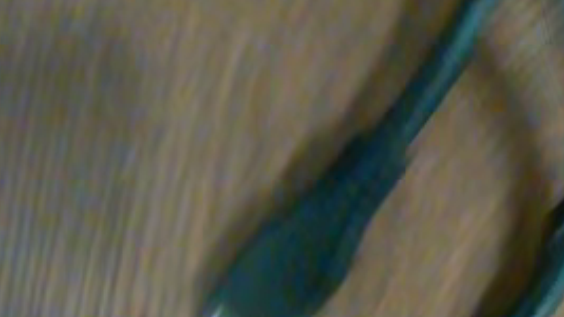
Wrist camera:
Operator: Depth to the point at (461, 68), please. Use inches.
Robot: 4.1 inches
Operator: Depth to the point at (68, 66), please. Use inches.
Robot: 5.0 inches
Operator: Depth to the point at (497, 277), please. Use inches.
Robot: 4.0 inches
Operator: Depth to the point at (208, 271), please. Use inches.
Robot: 4.7 inches
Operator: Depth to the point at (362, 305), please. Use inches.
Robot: 4.3 inches
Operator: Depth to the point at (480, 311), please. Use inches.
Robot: 4.0 inches
